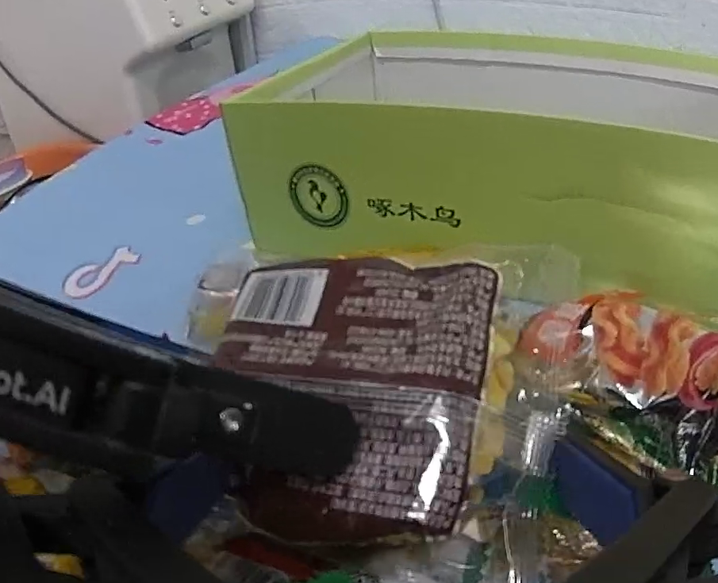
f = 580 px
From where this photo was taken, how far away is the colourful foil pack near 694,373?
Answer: The depth is 14.3 centimetres.
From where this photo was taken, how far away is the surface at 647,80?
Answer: The depth is 32.2 centimetres.
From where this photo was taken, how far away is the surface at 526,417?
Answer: The depth is 13.8 centimetres.
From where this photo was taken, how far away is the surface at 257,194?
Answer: The depth is 31.7 centimetres.
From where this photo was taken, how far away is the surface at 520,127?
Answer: The depth is 22.3 centimetres.
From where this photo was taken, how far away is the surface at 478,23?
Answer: The depth is 70.4 centimetres.
